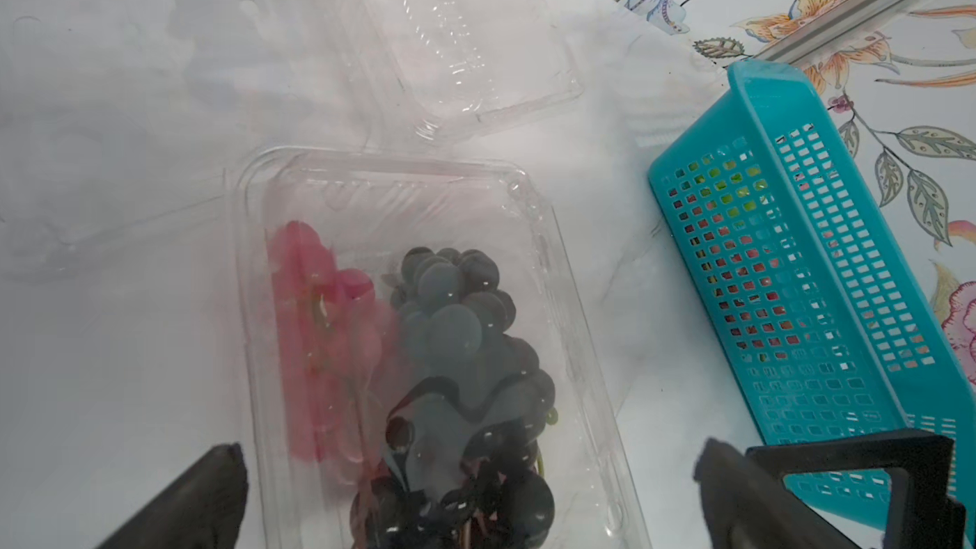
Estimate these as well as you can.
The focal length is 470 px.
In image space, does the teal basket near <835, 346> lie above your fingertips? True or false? true
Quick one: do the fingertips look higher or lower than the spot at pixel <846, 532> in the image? higher
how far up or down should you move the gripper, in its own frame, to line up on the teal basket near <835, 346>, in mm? 130 mm down
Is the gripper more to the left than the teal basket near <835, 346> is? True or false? true
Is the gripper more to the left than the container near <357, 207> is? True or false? false
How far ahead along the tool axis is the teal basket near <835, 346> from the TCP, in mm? 175 mm
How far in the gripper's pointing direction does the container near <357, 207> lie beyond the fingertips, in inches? 5.5 in
